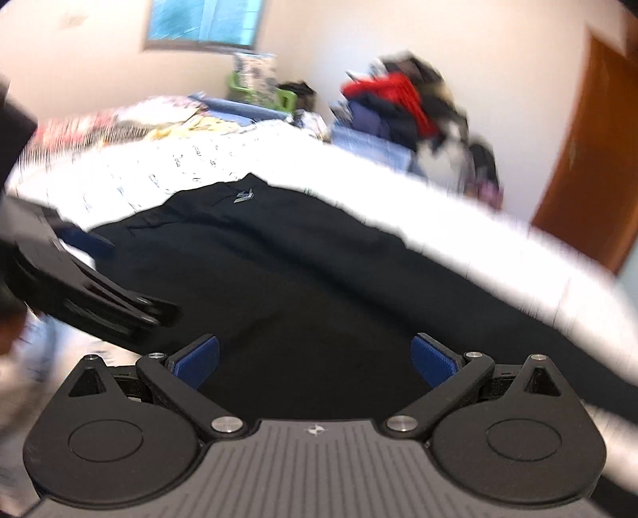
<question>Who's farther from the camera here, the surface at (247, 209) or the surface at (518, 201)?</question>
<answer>The surface at (518, 201)</answer>
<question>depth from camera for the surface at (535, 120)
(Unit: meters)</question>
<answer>1.67 meters</answer>
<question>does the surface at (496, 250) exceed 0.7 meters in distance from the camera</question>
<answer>No</answer>
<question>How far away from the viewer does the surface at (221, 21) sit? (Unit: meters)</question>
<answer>1.85 meters</answer>
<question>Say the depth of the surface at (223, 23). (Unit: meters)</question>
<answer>1.87 meters</answer>
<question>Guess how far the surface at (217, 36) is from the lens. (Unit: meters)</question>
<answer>1.92 meters</answer>
